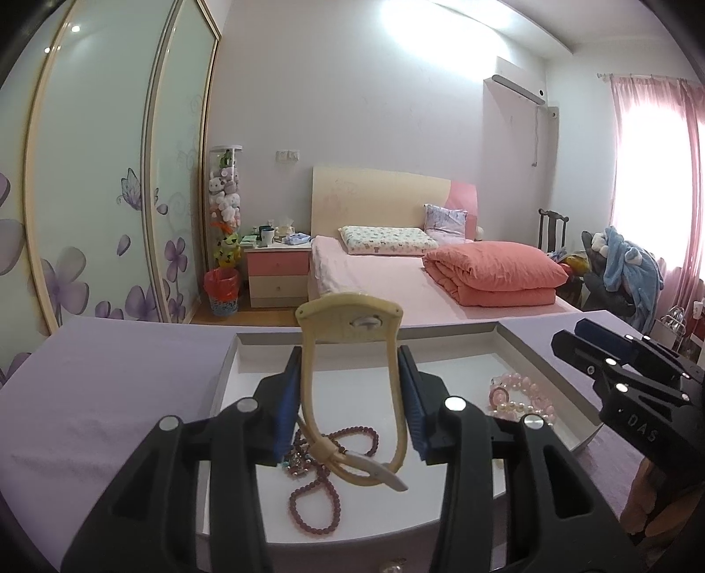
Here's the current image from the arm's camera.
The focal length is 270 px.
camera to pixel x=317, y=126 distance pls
roughly 1.81 metres

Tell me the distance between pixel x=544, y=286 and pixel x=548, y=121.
roughly 2.52 metres

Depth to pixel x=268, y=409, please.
roughly 0.08 metres

